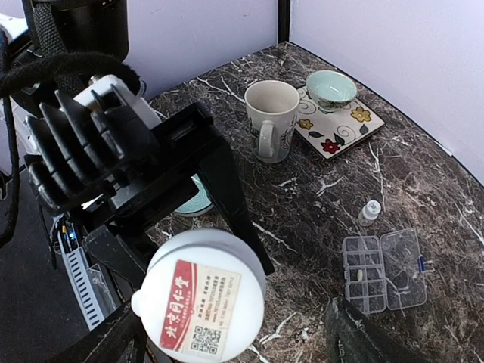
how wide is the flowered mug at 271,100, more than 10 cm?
no
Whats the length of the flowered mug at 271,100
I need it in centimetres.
I'd put the flowered mug at 271,100 at 15.4 cm.
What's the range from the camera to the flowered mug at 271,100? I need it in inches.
Maybe 17.5 in.
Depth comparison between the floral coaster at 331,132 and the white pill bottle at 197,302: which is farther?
My answer is the floral coaster.
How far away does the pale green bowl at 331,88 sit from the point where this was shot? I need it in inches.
Roughly 21.7 in from the viewpoint.
